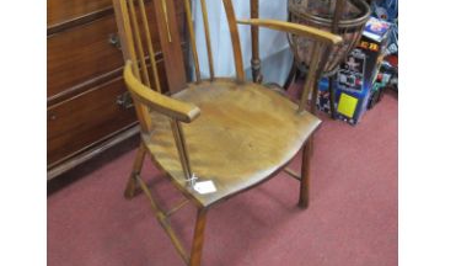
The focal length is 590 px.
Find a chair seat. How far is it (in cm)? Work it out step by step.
Pixel: (231, 137)
Edge pixels: (151, 154), (317, 118)
Size in pixels = √((317 - 151)² + (154 - 118)²) = 170 px
True size ≈ 45.9 cm
Depth = focal length × true size / size in pixels = 590 × 45.9 / 170 = 159.3 cm
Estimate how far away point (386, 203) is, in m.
1.951
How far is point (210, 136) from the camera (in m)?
1.587
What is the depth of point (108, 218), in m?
1.824
